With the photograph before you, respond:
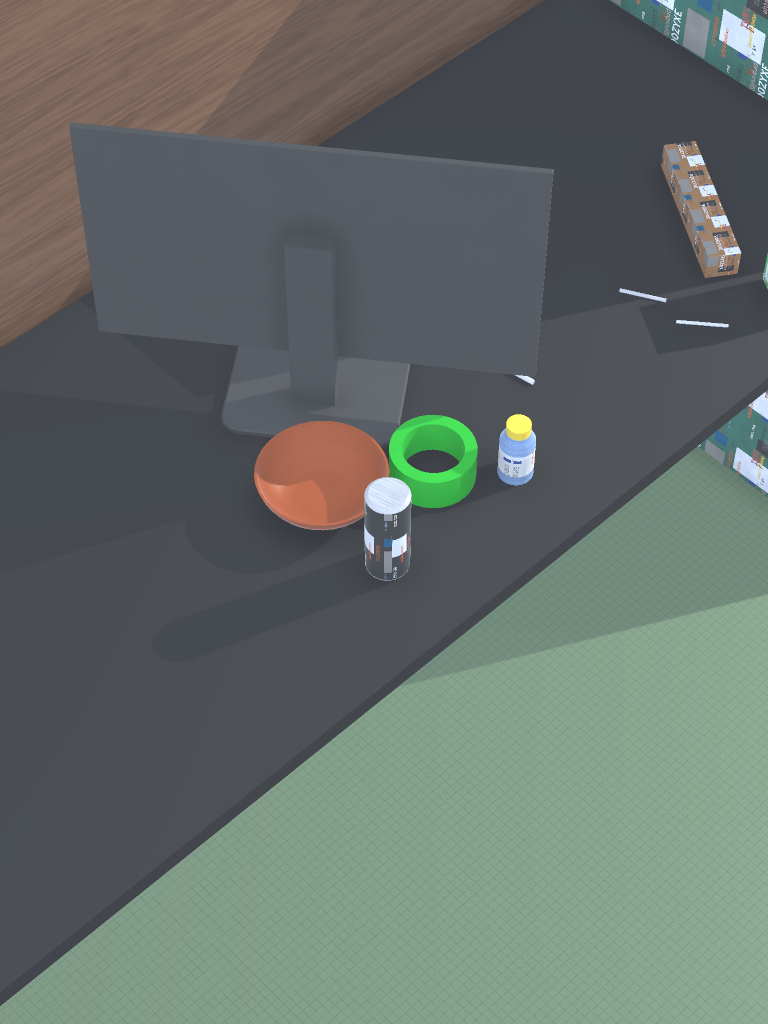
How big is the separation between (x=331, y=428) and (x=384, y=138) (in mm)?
563

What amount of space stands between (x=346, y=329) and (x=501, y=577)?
14.03 inches

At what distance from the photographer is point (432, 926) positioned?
312.2 centimetres

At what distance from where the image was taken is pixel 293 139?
2982 millimetres

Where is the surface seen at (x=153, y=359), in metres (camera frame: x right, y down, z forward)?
(-0.292, -0.193, 2.760)

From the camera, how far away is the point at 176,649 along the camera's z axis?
2486mm

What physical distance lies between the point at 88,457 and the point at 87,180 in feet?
1.170

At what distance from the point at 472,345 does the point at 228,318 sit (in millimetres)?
297

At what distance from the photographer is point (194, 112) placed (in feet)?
9.166

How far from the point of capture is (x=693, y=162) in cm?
292.9

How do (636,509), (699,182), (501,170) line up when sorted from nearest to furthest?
(501,170)
(699,182)
(636,509)

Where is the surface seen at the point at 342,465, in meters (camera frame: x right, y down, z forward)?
(-0.050, -0.056, 2.644)

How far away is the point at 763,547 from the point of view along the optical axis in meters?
3.544

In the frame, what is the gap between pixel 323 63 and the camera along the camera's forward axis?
9.610 feet

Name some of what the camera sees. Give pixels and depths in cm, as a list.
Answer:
- can [387,528]: 246.4 cm
- monitor [314,266]: 251.0 cm

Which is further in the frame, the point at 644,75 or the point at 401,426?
the point at 644,75

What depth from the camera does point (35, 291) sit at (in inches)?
109.34

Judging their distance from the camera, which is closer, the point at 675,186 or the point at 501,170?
the point at 501,170
